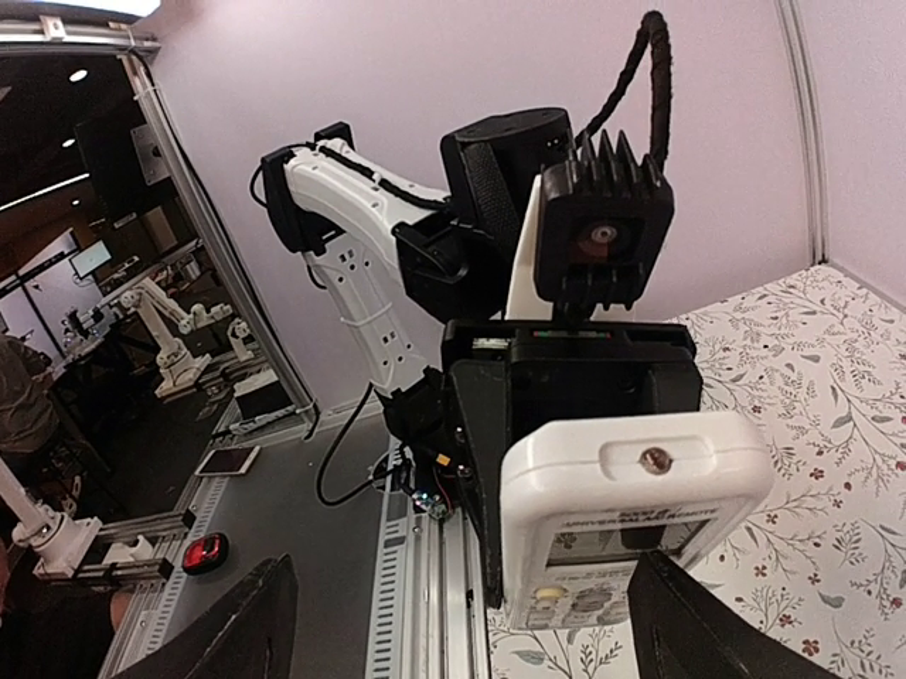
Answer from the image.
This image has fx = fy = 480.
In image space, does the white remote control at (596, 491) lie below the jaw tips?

no

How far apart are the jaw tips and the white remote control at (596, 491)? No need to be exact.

0.04 m

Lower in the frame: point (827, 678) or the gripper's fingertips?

point (827, 678)

